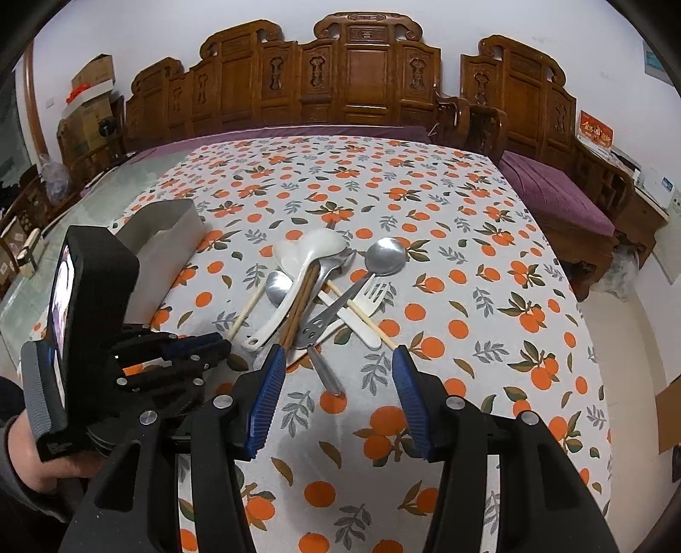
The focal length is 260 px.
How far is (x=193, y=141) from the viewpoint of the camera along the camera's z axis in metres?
1.144

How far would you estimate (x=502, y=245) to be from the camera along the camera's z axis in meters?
0.310

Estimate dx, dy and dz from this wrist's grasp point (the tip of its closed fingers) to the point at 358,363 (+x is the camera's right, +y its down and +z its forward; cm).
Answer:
(1.5, 2.7, 8.0)

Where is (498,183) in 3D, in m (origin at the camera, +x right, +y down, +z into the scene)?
(0.336, -0.220, 0.448)

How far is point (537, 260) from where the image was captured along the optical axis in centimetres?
28.9

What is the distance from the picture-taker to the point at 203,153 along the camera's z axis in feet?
1.976

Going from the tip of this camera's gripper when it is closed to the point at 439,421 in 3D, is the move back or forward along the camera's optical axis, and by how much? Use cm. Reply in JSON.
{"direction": "back", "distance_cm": 6.0}

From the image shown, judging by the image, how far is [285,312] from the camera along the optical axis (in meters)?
0.239

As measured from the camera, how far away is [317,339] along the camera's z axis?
0.710 ft

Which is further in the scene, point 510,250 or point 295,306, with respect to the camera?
point 510,250

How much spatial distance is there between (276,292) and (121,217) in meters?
0.463

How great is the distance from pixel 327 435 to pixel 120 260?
17.0 centimetres

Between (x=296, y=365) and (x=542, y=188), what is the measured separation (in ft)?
3.046

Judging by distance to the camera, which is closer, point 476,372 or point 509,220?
point 476,372

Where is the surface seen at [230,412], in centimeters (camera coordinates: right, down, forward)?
(-3.3, 3.8, 6.9)

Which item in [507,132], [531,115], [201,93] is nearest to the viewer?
[507,132]

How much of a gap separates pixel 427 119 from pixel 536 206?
689 millimetres

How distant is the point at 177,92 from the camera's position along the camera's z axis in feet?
3.489

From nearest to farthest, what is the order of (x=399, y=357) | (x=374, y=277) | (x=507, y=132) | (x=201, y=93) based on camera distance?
(x=399, y=357) < (x=374, y=277) < (x=507, y=132) < (x=201, y=93)

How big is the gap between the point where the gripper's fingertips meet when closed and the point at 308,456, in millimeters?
93

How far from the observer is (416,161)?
49.0cm

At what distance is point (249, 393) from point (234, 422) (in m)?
0.013

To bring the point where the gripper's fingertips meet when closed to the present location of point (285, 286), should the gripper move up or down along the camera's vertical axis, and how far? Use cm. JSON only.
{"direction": "up", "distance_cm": 3.8}

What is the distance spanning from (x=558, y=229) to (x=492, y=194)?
20.31 inches

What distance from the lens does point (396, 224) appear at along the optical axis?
0.335 meters

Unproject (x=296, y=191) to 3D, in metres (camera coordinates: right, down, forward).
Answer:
(-0.069, -0.155, 0.400)

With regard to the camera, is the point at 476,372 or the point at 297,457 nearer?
the point at 297,457
